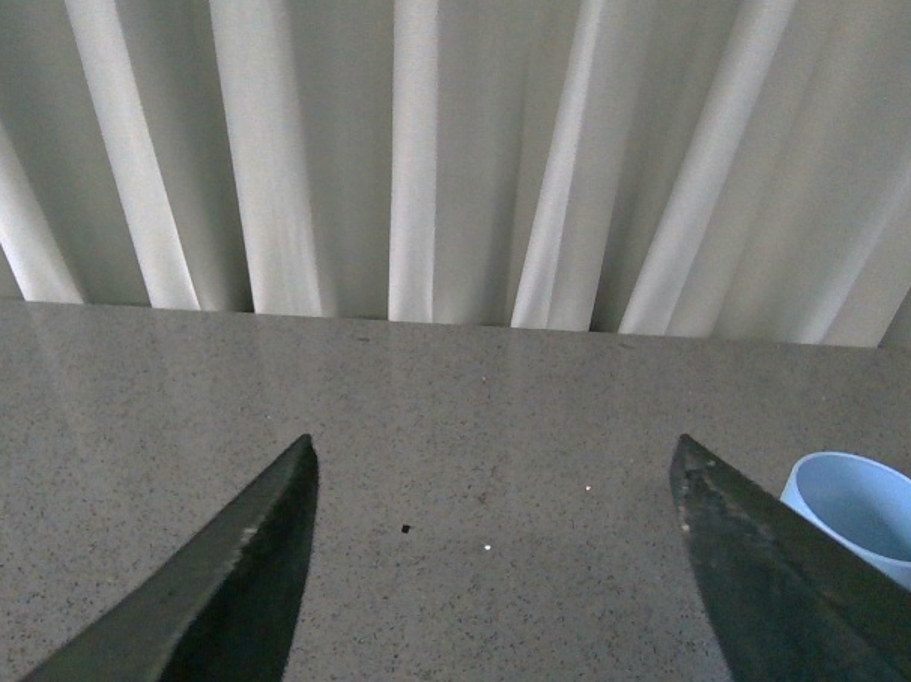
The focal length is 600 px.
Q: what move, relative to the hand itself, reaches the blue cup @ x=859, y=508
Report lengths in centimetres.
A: 24.9 cm to the right, then 20.2 cm down, then 17.8 cm forward
